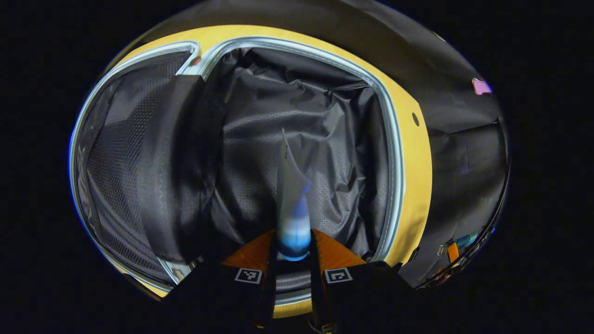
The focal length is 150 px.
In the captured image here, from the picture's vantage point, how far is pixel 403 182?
6.04 inches

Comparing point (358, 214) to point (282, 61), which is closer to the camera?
point (282, 61)

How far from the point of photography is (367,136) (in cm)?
18.5

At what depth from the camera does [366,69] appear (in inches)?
5.61

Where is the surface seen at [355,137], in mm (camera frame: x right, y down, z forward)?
(85, -53, 199)

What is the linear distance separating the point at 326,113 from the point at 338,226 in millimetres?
172

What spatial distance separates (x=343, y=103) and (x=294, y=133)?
100 mm

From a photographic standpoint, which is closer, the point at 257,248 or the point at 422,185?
the point at 257,248

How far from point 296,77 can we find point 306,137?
0.305 ft

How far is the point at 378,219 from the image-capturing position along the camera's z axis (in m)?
0.169

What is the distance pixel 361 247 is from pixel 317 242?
0.132 meters

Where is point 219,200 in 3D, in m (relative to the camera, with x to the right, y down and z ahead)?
(-0.077, 0.035, 0.132)

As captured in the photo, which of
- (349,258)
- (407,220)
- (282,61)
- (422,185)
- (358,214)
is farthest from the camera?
(422,185)

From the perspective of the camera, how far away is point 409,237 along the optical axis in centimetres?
31.4

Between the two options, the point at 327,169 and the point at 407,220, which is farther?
the point at 407,220

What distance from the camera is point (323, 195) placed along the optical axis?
17.5 centimetres

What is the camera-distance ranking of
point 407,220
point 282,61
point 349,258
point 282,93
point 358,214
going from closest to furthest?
point 349,258 → point 282,61 → point 282,93 → point 358,214 → point 407,220

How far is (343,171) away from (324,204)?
55mm

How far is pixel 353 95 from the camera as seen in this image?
0.189 m

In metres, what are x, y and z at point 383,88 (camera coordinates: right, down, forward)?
(0.124, -0.131, 0.154)

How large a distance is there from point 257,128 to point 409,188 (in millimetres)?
385

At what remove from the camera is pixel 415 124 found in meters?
0.351

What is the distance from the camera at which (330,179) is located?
180mm
